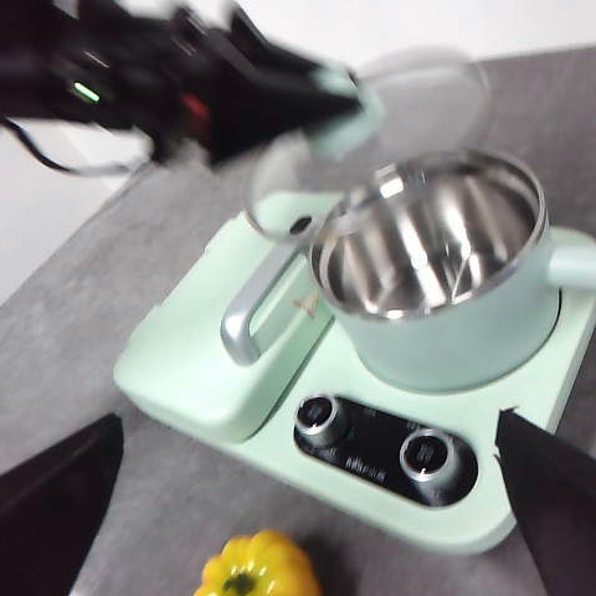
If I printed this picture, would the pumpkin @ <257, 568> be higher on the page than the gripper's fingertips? No.
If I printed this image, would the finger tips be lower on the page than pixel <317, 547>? No.
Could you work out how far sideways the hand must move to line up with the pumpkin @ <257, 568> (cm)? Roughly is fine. 3 centimeters left to line up with the pumpkin @ <257, 568>.
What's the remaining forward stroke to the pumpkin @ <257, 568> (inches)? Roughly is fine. Estimated 7 inches.
